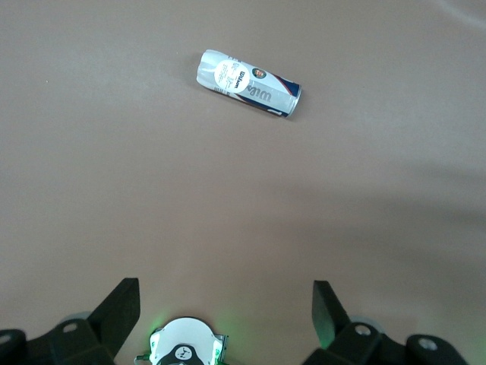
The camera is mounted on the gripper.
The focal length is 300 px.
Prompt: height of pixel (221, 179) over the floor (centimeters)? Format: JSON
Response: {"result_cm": 0.0}

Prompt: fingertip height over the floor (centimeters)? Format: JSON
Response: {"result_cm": 53.9}

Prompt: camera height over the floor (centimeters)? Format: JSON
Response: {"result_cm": 68.7}

